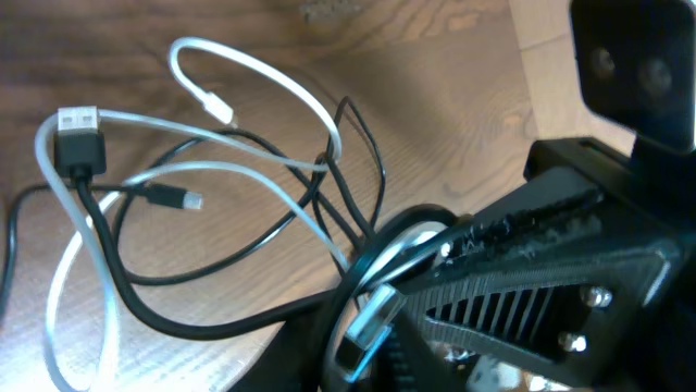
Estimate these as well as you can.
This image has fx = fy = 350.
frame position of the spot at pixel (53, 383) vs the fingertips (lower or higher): lower
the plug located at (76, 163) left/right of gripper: left
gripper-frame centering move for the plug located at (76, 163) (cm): left 9.9, then up 2.7
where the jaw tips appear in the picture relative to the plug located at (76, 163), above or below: below
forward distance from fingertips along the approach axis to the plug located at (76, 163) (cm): 4.9
